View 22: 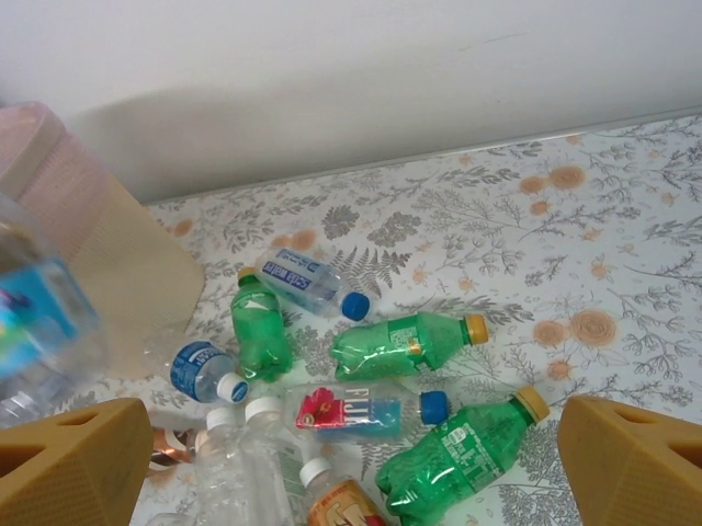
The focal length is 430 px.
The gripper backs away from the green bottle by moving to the left.
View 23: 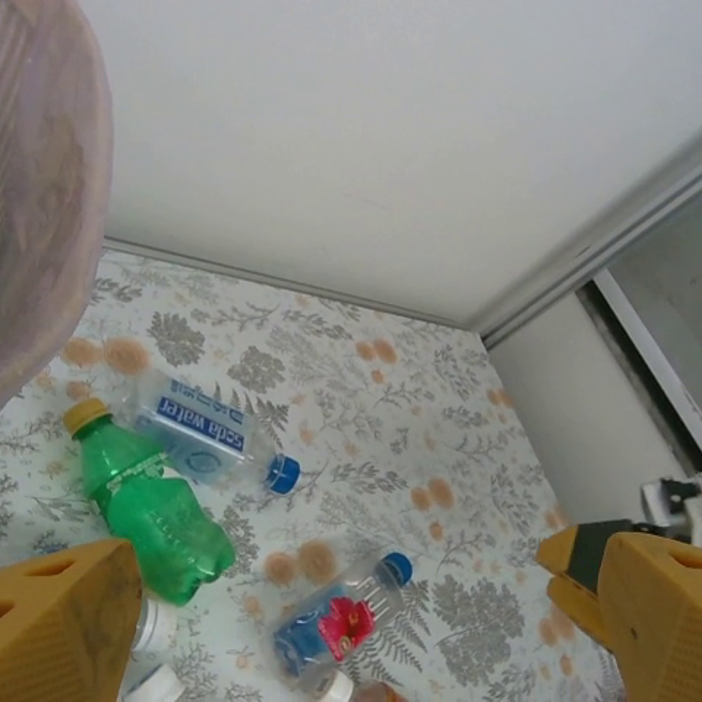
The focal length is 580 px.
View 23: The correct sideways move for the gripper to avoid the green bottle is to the right.
